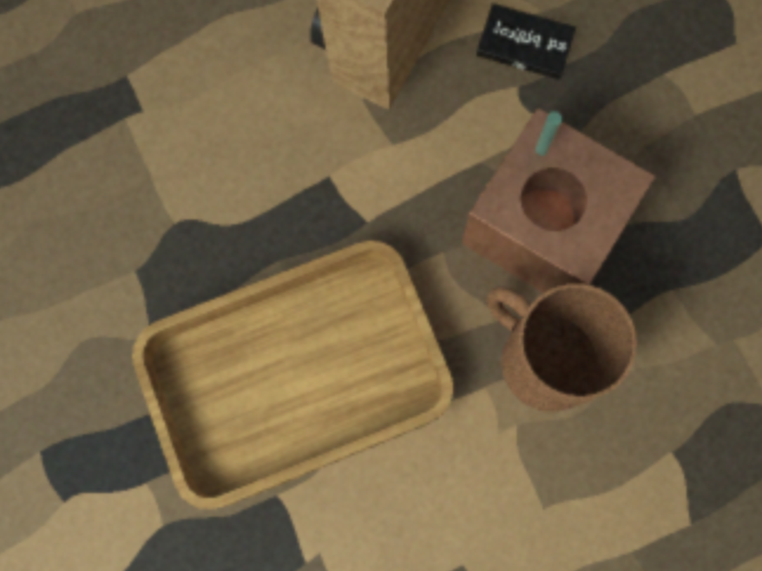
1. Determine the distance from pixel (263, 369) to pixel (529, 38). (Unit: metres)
0.324 m
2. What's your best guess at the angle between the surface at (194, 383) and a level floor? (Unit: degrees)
0 deg
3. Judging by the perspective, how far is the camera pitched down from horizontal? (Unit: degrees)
77 deg
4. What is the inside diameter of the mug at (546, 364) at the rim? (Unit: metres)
0.067 m
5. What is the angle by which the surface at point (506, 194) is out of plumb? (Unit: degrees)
90 deg
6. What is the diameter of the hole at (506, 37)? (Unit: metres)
0.021 m
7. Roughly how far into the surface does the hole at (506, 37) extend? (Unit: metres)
0.003 m
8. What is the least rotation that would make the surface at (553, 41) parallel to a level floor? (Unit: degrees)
0 deg
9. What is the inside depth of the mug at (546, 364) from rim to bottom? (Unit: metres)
0.093 m
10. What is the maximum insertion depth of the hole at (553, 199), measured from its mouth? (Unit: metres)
0.042 m
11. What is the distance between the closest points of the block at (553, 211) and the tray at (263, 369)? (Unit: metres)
0.049 m
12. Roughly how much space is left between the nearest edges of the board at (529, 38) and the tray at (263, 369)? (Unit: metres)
0.175 m
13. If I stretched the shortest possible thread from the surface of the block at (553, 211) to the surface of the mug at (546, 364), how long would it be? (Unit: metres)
0.007 m
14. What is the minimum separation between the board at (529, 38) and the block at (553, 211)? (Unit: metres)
0.063 m
